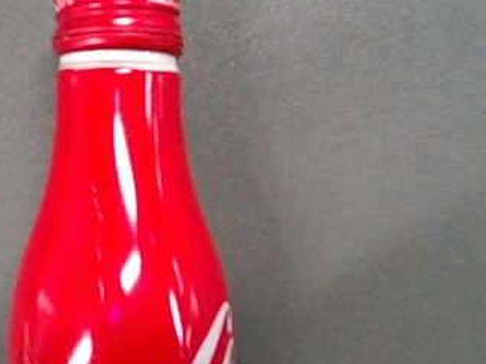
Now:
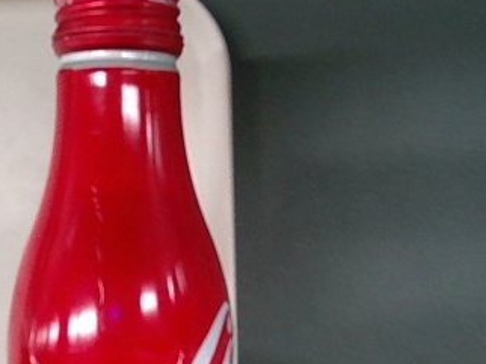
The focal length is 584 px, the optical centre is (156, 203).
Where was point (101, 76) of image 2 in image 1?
moved
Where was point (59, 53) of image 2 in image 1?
moved
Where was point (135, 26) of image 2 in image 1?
moved
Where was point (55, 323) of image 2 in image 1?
moved
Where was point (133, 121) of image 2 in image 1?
moved
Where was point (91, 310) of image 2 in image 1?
moved
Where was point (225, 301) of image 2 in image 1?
moved
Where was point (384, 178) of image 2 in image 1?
out of view
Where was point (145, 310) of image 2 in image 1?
moved
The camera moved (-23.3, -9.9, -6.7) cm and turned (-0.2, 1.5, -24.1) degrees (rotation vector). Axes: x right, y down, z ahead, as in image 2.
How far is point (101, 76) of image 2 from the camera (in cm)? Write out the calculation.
Match in image 1: it moved, so can't triangulate
Depth by eye ≈ 11.8 cm
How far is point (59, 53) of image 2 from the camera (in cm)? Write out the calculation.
Match in image 1: it moved, so can't triangulate
Depth by eye ≈ 12.3 cm
